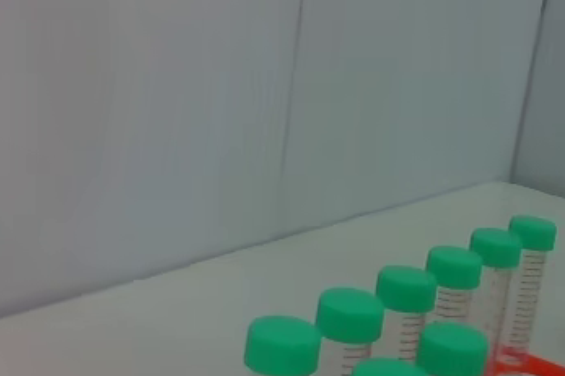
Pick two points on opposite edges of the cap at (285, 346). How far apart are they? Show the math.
Actual span ≈ 2.1 cm
Edges: (246, 342), (318, 351)
Span in pixels = sqrt((318 - 246)^2 + (351 - 342)^2) = 73 px
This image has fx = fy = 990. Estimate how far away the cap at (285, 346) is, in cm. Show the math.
Depth = focal length * actual span / span in pixels = 990 * 2.1 / 73 = 28.5 cm
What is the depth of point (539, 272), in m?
0.44
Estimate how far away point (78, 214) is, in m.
0.56
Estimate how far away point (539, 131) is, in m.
0.99
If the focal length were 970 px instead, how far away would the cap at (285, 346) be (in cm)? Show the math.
Depth = focal length * actual span / span in pixels = 970 * 2.1 / 73 = 27.9 cm
